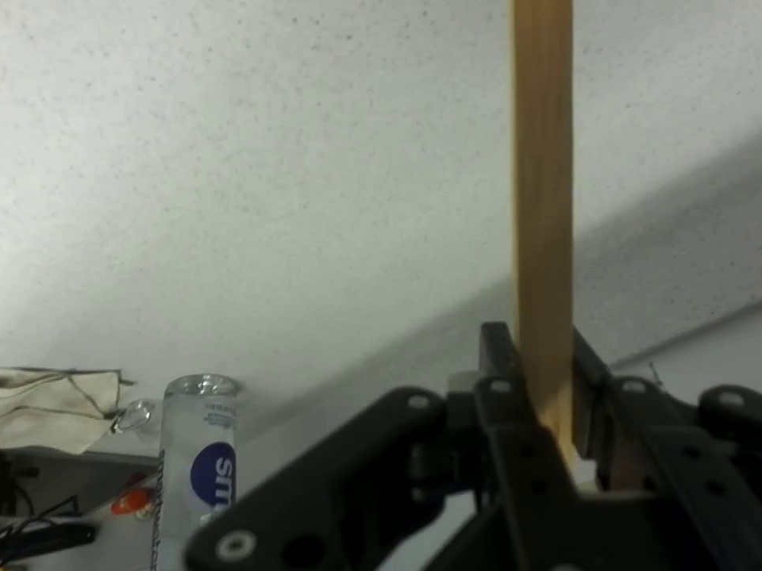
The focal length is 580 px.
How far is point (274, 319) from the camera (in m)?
0.536
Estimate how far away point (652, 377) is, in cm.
45.9
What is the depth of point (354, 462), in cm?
10.1
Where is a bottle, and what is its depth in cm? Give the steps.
Position in the image: (197, 484)
Endpoints: (158, 471), (234, 475)
Size in the image = √((234 − 158)² + (475 − 471)²) = 76 px
True size ≈ 7.1 cm
Depth = focal length × true size ÷ size in the image = 580 × 7.1 ÷ 76 = 54.2 cm
